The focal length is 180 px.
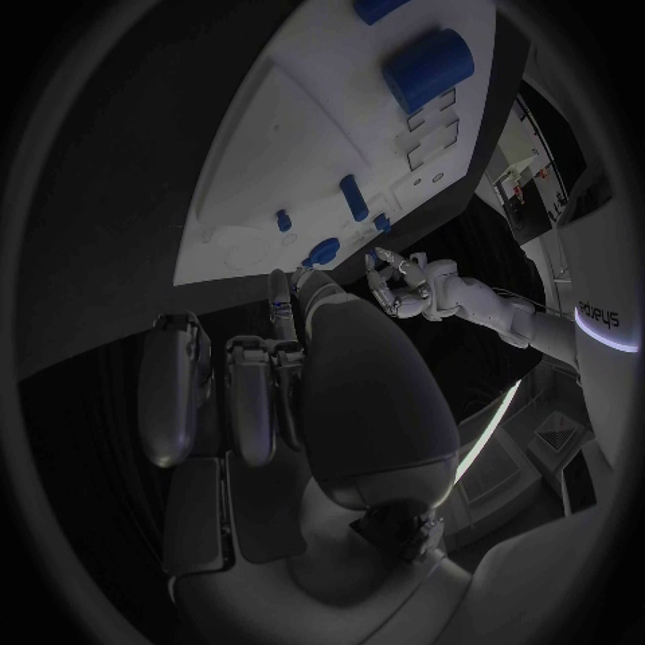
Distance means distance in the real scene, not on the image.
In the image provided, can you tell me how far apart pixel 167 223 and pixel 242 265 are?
0.406ft

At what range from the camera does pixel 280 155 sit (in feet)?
0.346

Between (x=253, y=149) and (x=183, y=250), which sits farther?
(x=183, y=250)

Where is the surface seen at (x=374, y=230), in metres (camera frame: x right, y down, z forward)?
(0.118, -0.154, 0.352)

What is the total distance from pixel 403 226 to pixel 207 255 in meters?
0.456

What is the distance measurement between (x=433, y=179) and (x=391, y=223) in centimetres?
13.3

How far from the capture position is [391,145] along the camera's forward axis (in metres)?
0.150

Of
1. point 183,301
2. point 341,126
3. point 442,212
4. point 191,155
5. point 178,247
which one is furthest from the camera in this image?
point 442,212

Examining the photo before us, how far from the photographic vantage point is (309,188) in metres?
0.152

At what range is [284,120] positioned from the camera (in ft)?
0.273

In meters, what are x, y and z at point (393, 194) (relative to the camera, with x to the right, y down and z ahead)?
(0.115, -0.158, 0.239)

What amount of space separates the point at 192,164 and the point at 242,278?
0.202m

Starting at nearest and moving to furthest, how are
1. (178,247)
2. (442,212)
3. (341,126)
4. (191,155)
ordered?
(191,155)
(341,126)
(178,247)
(442,212)

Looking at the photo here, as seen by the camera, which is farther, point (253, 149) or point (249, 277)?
point (249, 277)

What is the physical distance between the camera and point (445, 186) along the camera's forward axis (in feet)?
0.902

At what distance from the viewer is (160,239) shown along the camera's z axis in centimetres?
12.6

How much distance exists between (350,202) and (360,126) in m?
0.058

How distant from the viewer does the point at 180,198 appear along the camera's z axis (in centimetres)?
10.8

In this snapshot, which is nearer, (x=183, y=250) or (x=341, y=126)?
(x=341, y=126)

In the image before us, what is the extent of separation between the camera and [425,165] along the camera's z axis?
188 mm

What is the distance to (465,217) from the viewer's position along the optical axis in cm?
96.2

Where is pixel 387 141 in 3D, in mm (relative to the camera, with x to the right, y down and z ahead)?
(72, -149, 144)

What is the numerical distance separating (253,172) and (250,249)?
4.52 inches
